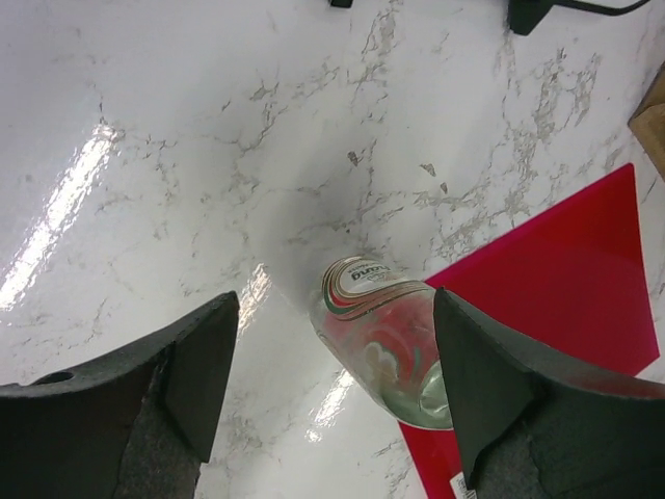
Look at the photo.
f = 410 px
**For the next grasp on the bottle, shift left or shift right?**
right

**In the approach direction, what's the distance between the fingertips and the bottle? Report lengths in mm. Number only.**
26

